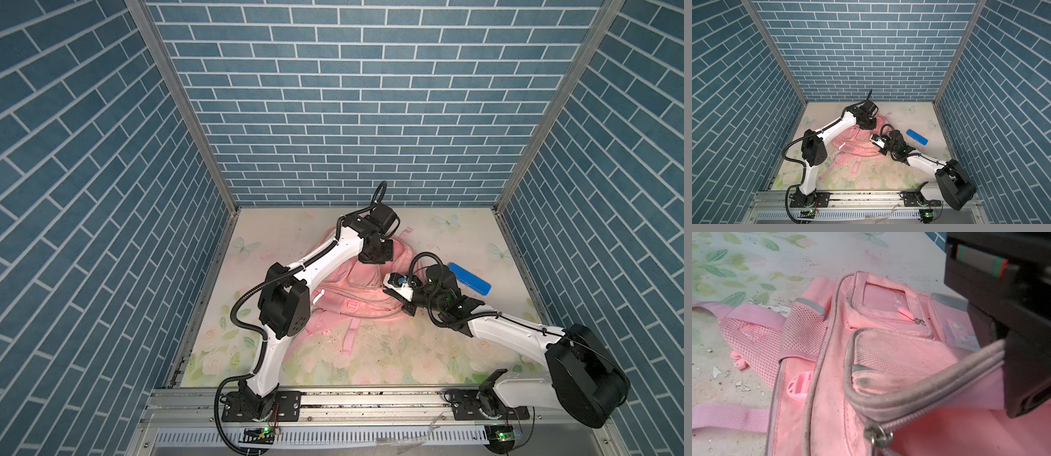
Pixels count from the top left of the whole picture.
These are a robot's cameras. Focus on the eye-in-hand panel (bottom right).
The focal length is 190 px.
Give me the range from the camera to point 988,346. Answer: The range from the camera to point 988,346 is 0.088m.
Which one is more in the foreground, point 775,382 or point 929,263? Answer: Comparing how far point 775,382 and point 929,263 are from the camera, the nearer is point 775,382.
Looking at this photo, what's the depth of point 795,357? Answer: From the lens, point 795,357 is about 0.173m away.
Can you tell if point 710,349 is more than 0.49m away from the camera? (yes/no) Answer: No.
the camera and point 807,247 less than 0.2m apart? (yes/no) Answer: No.
